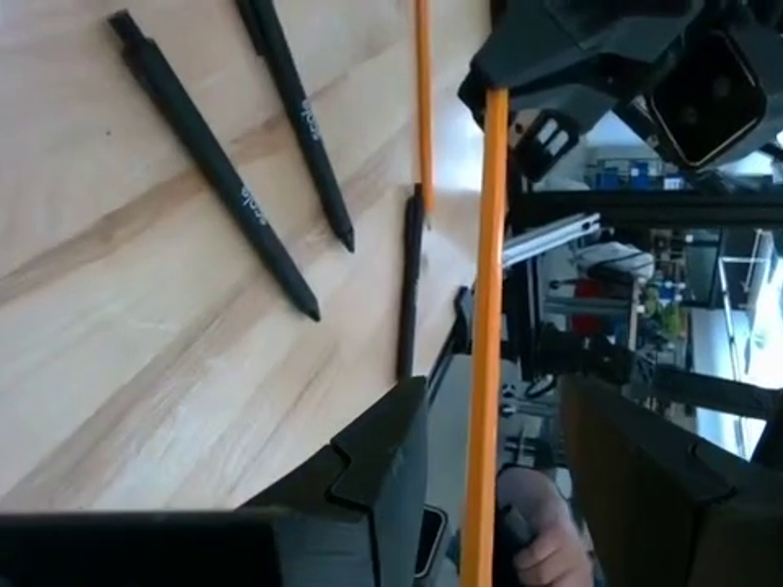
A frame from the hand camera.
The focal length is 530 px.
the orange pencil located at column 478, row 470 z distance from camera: 13.8 cm
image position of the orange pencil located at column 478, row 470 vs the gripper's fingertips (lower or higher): Lower
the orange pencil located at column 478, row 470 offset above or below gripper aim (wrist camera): Down: 3.4 cm
